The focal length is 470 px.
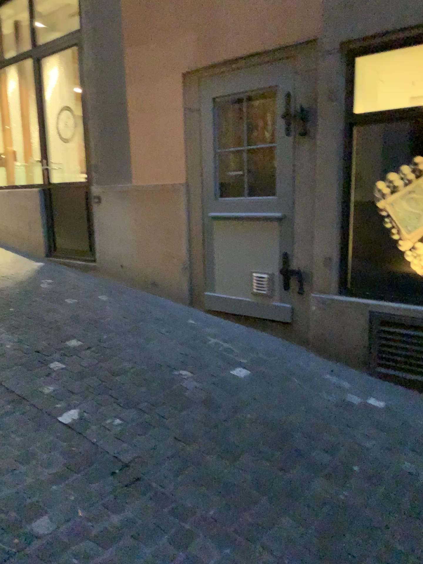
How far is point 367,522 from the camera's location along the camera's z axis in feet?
6.18

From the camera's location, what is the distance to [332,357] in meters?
3.36

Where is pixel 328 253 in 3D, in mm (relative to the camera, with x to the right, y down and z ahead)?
(845, -161, 3344)

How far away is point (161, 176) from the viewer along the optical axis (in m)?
4.28

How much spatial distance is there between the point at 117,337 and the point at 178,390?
908 mm

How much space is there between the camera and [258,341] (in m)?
3.61

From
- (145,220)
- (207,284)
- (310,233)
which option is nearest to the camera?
(310,233)

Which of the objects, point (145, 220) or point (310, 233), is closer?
point (310, 233)

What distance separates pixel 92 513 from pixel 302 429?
1.16 metres

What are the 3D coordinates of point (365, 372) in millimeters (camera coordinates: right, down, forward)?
(1058, 658, 3176)

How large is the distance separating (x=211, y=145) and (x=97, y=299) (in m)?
1.73

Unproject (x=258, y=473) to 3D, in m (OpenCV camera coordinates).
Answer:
(0.22, 0.90, 2.12)

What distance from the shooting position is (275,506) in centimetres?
194

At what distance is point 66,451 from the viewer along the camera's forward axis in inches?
86.4

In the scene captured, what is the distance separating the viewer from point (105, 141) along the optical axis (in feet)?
15.5

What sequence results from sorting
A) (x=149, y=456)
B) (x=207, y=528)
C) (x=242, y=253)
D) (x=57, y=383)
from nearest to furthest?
(x=207, y=528), (x=149, y=456), (x=57, y=383), (x=242, y=253)

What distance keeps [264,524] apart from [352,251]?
6.51 feet

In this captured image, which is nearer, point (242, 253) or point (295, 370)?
point (295, 370)

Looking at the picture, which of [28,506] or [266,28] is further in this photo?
[266,28]

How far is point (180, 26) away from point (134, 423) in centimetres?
317

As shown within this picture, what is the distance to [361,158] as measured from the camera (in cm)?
315

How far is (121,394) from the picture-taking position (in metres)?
2.75

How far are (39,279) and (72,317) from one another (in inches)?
47.2
